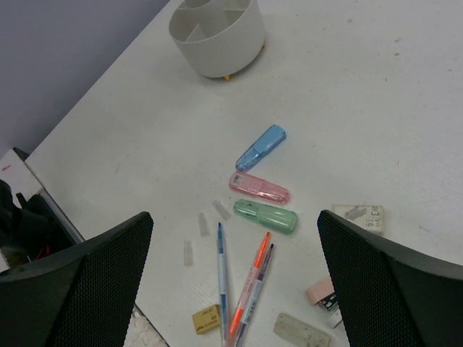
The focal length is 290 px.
Q: Horizontal alignment with the white divided tub at 217,32 requires moving which way, left or right? Use a full sentence.
A: Relative to the gripper, the white divided tub at 217,32 is on the left.
Q: lateral offset of the beige eraser at 302,331 from the end effector's fingertips. Use a full sentence.
A: For the fingers to line up with the beige eraser at 302,331, the hand should shift 6.7cm to the right.
Q: Test item: indicate whether the blue pen at 221,267 is located left or right of the gripper. Use a full sentence.
A: For alignment with the blue pen at 221,267, the direction of travel is left.
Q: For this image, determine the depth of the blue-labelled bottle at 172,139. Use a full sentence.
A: I don't see any blue-labelled bottle in this image.
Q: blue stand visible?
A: nope
Q: Estimate the distance from the fingertips to the orange-red pen. Use a full sentence.
A: The gap from the gripper tips to the orange-red pen is around 20.8cm.
